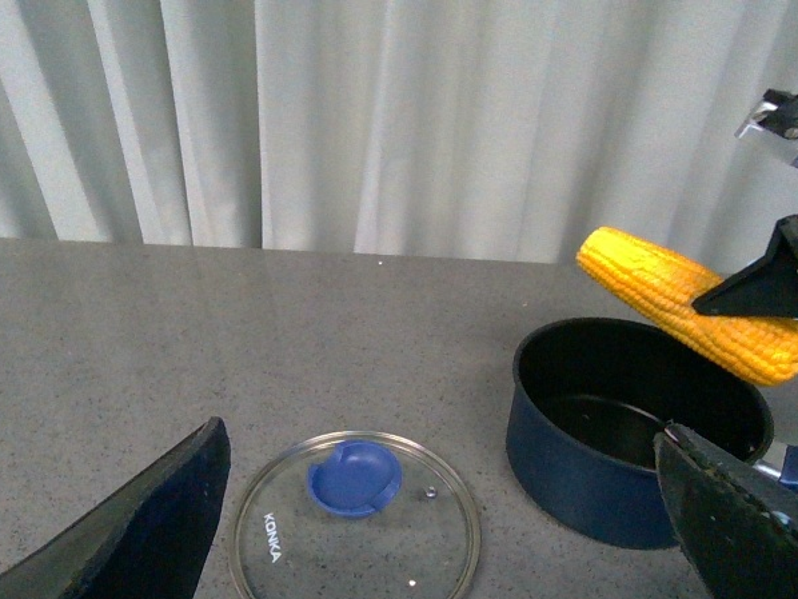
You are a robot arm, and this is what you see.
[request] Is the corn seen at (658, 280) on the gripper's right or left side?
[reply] right
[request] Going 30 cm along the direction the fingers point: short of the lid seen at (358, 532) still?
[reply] no
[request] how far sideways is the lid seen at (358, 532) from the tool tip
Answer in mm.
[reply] left by 29 mm
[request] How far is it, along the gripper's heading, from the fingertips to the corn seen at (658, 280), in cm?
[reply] about 23.5 cm
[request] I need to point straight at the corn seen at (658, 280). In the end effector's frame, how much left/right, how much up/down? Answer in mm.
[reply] right by 167 mm, down by 76 mm
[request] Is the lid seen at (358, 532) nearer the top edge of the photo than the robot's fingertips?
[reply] no
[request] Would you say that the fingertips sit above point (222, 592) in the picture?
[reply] yes
